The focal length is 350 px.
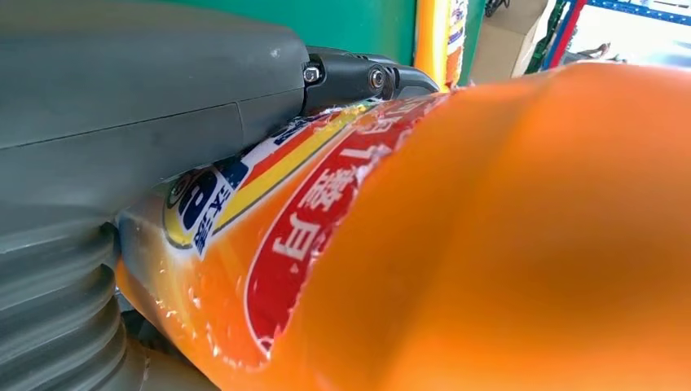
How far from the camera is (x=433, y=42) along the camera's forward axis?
0.511 metres

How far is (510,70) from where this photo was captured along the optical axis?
839 mm

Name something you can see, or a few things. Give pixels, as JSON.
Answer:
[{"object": "bottle", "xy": [490, 245]}]

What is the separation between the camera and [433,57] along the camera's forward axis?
20.70 inches
